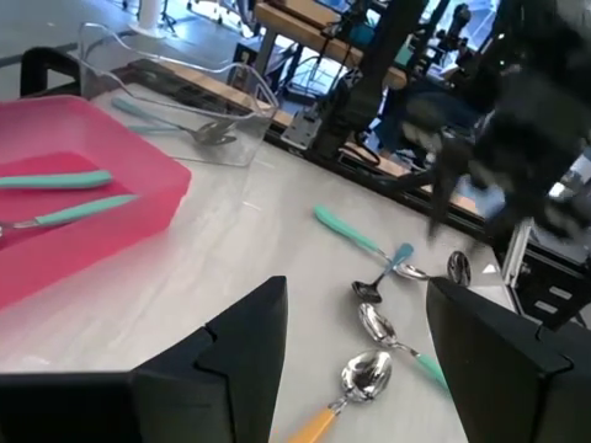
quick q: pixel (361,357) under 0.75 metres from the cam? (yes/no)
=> Yes.
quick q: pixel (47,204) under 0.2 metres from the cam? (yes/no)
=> No.
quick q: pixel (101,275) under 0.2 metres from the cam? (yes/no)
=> No.
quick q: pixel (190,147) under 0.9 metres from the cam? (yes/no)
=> Yes.
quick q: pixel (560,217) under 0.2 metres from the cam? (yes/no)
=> No.
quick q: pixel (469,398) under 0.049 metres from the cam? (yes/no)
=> No.
